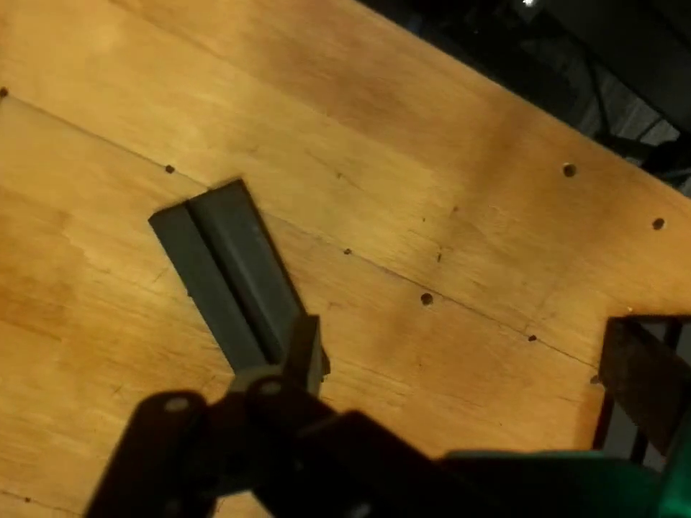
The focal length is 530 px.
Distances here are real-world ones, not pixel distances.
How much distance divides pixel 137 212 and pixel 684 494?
0.342 m

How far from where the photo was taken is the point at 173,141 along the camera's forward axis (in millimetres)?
338

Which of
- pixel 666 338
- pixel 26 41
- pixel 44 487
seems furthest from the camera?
pixel 44 487

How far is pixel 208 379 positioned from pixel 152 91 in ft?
0.677

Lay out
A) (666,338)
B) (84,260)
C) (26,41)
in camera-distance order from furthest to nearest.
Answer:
(666,338), (84,260), (26,41)

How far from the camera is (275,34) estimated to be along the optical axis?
319 millimetres

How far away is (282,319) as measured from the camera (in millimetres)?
373

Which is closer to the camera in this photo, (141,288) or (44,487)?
(141,288)

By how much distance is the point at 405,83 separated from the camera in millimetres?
330

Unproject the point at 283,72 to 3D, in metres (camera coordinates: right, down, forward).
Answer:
(-0.038, -0.114, 0.326)

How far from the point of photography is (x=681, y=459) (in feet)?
0.271

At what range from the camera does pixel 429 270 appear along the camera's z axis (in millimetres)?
375

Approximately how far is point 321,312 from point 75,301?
17.0cm

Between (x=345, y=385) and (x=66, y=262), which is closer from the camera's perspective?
(x=66, y=262)

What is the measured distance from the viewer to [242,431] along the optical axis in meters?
0.112

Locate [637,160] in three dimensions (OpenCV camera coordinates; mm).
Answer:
(293, -99, 521)

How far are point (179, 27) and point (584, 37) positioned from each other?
0.292m

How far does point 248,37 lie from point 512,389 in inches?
12.49

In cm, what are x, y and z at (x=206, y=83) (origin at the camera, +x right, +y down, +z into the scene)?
(-8.5, -10.8, 32.7)

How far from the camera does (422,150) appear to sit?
34.5 centimetres

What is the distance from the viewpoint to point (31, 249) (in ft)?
1.183

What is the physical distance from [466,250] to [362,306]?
8.4 centimetres

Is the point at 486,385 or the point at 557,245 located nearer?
the point at 557,245
